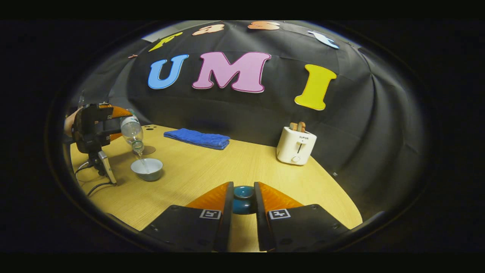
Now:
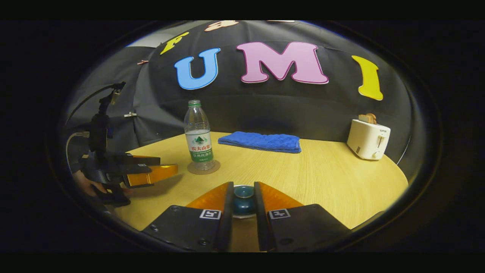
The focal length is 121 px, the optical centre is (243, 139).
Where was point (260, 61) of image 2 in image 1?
[211, 70]
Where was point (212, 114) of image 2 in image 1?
[166, 112]
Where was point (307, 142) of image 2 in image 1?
[235, 142]
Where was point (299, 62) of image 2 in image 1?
[243, 72]
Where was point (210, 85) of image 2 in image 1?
[169, 87]
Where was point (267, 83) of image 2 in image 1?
[211, 89]
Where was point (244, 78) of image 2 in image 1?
[194, 84]
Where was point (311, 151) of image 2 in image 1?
[234, 150]
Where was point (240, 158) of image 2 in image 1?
[173, 148]
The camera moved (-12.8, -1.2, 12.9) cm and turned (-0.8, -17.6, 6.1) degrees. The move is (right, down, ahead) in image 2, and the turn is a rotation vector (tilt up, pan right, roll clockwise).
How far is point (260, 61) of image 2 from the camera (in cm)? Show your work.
In image 1: (211, 70)
Lens distortion: too large to triangulate
Depth: about 44.6 cm
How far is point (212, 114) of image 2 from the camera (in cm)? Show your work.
In image 1: (166, 112)
Lens distortion: too large to triangulate
Depth: about 67.5 cm
